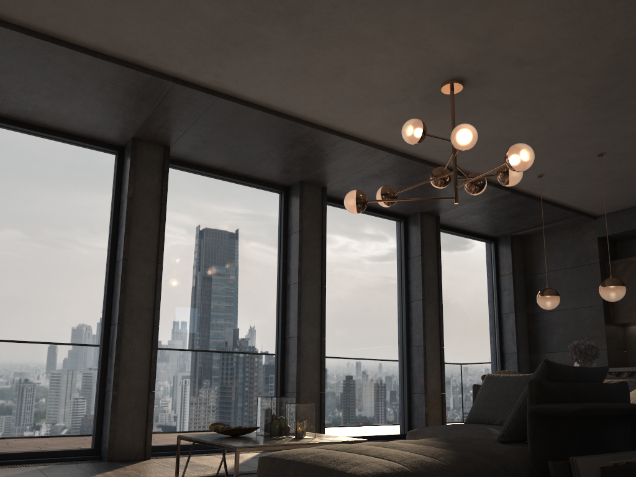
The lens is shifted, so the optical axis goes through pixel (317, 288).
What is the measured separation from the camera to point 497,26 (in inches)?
146

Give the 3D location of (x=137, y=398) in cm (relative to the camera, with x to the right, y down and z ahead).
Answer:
(-164, 100, 499)

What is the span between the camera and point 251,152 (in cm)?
560

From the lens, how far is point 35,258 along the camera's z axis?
4930 mm

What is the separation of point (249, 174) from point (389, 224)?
219 cm

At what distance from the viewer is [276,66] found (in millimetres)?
4184

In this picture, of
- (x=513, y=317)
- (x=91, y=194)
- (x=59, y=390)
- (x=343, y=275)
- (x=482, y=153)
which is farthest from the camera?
(x=513, y=317)

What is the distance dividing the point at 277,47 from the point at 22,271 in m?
2.95

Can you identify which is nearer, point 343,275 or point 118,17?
point 118,17

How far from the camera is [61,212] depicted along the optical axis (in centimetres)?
511

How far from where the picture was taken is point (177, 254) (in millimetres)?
5685

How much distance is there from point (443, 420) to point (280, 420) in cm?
395

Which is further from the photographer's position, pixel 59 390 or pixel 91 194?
pixel 91 194

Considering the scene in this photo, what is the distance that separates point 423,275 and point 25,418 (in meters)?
4.83

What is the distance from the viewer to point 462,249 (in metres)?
8.21

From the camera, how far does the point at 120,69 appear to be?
416 centimetres

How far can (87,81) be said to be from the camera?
4326 mm

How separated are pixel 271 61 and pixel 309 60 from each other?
0.94 feet

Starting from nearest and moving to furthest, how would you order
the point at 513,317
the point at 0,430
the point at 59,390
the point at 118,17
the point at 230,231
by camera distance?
the point at 118,17, the point at 0,430, the point at 59,390, the point at 230,231, the point at 513,317

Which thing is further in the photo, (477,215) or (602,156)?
(477,215)

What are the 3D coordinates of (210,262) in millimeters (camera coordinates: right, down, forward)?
(-1149, -283, 5882)

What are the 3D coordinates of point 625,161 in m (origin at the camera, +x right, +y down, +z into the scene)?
(3.27, -1.36, 5.83)

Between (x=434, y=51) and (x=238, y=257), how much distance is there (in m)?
3.04
